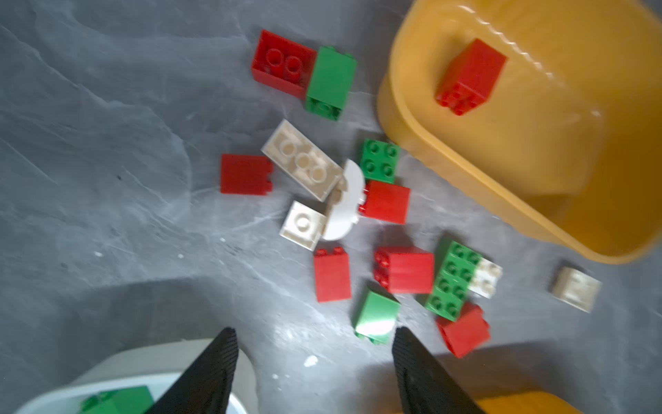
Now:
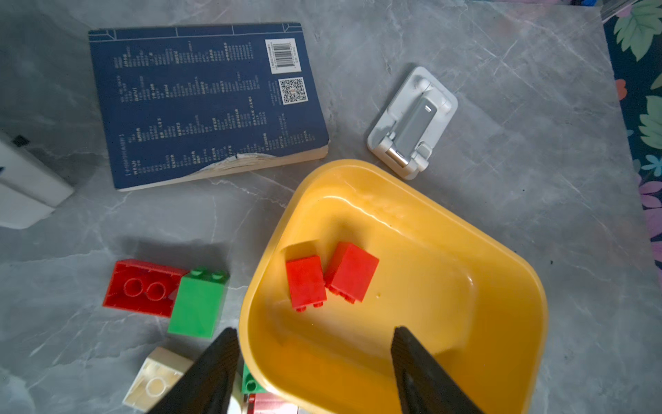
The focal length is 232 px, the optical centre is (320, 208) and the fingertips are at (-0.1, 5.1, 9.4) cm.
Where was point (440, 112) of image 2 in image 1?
out of view
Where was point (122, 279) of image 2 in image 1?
[265, 48]
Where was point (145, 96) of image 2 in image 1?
out of view
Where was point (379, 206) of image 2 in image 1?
[508, 18]
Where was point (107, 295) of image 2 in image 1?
[254, 60]
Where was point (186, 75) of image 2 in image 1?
out of view
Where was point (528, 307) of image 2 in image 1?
out of view
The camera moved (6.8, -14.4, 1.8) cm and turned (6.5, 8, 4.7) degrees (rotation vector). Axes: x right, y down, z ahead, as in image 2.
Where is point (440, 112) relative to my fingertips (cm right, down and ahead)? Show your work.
Match in image 1: out of view, so can't triangulate
Estimated depth ≈ 24.6 cm
Right of the camera ≈ 12.8 cm
Down from the camera ≈ -9.5 cm
From the fingertips = (right, down, depth) - fingertips = (12.8, -9.5, 24.6) - (-0.1, 5.1, 9.4) = (12.9, -14.6, 15.2) cm
Between the fingers? no
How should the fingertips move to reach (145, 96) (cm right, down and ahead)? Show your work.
Match in image 1: out of view, so can't triangulate
Estimated depth ≈ 19.6 cm
Right of the camera ≈ -14.8 cm
Down from the camera ≈ -8.9 cm
From the fingertips = (right, down, depth) - fingertips = (-14.8, -8.9, 19.6) - (-0.1, 5.1, 9.4) = (-14.7, -14.0, 10.2) cm
Between the fingers? no
